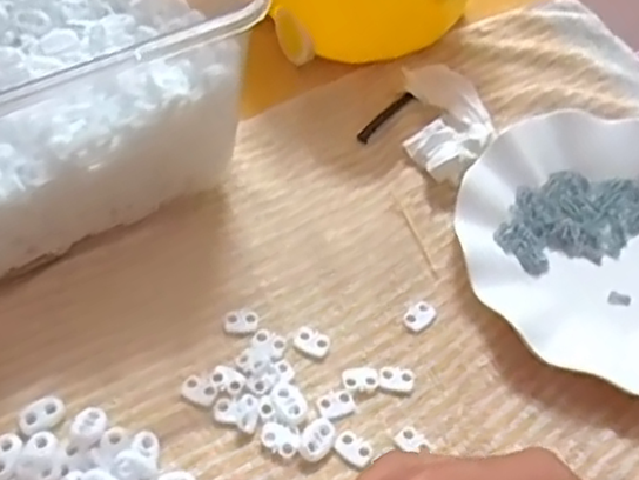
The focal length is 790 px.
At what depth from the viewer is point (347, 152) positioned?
1.637 ft

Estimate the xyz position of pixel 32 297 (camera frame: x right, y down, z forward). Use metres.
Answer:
(-0.158, 0.031, 0.438)

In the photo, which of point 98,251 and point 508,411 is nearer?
point 508,411

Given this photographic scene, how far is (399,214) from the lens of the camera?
0.467 metres

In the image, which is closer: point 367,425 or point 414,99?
point 367,425

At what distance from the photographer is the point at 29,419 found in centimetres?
38.9

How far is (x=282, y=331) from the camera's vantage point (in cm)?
42.5

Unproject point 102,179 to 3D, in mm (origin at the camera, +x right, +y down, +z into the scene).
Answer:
(-111, -31, 405)

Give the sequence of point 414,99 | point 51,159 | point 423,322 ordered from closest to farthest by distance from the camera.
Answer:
1. point 51,159
2. point 423,322
3. point 414,99

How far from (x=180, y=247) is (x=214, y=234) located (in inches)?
0.82

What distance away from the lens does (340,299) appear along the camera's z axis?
440 mm

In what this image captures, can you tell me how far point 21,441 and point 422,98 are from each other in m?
0.306

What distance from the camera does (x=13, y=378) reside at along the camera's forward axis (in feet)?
1.349

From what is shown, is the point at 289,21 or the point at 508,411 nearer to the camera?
the point at 508,411

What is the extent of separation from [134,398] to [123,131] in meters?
0.135

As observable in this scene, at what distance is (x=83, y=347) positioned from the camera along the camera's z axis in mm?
424

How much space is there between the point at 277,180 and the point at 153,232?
0.082 m

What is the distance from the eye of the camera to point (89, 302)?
43.7cm

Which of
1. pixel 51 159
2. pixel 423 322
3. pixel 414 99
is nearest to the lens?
pixel 51 159

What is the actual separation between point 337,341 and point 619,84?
281 mm

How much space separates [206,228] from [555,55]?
275mm

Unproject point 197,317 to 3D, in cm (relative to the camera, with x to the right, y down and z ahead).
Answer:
(-6.6, 4.2, 43.2)

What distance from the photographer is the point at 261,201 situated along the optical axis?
475mm
